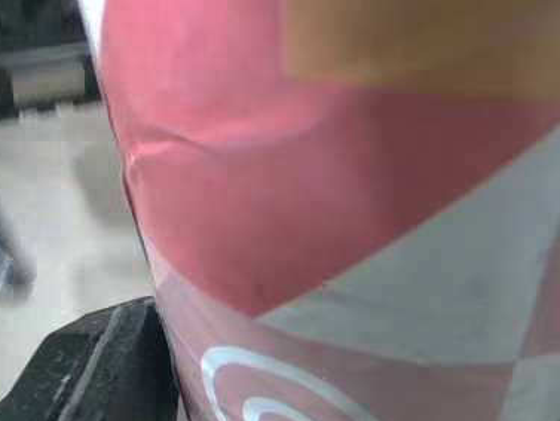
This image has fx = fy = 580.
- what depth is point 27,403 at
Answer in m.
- It's 0.062 m away.
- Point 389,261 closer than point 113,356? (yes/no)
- Yes.
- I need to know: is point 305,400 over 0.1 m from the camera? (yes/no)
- No.
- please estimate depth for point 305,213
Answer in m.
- Approximately 0.050 m.
